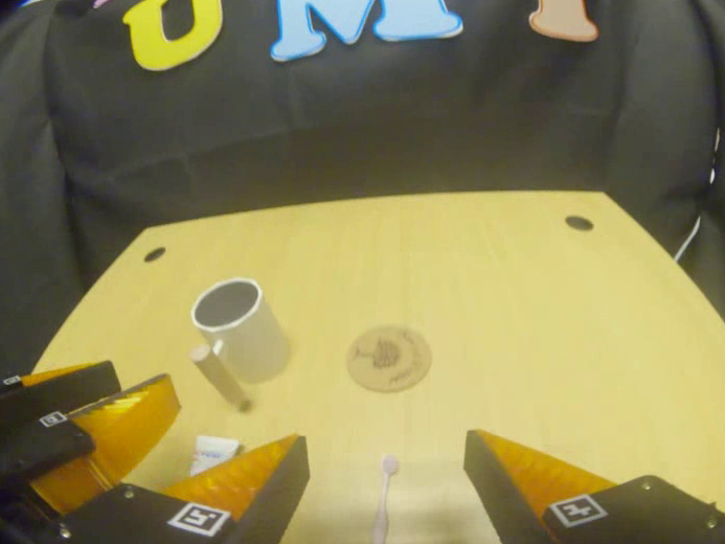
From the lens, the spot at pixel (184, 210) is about 76.5 cm away.
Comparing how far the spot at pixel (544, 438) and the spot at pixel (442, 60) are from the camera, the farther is the spot at pixel (442, 60).
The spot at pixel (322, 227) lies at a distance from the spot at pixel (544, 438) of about 53.4 cm.
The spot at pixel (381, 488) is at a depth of 23.0 cm.
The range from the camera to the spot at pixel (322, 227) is 63.2 cm.
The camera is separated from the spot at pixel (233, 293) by 34.7 cm.
